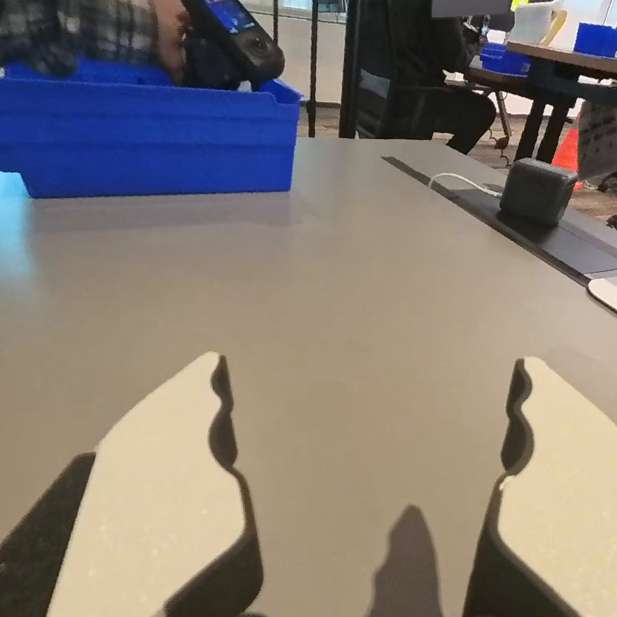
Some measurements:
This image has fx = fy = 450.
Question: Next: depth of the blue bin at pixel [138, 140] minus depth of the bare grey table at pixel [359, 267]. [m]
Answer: The gap is 0.083 meters.

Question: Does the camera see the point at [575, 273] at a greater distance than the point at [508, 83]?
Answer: No.

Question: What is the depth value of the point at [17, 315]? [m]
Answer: The camera is 0.334 meters from the point at [17, 315].

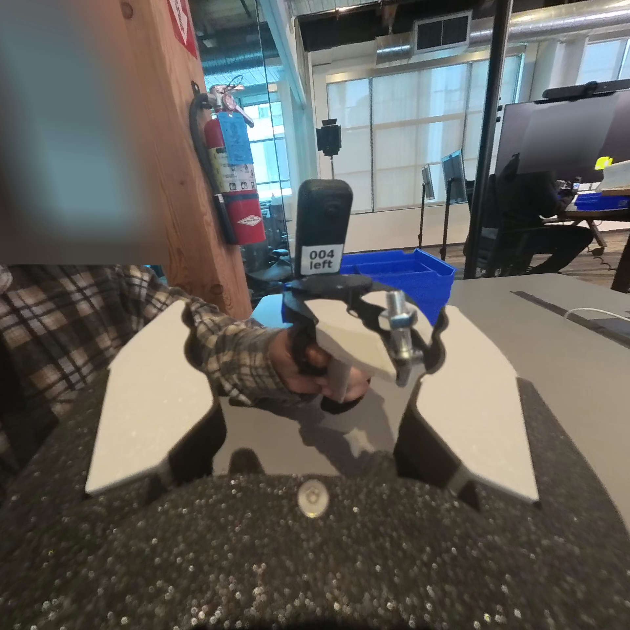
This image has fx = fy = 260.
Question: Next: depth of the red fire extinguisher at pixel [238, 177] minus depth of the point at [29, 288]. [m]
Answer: The gap is 0.432 meters.

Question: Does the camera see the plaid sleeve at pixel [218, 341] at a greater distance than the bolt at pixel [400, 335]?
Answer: Yes.

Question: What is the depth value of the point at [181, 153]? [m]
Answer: The camera is 0.621 meters from the point at [181, 153].

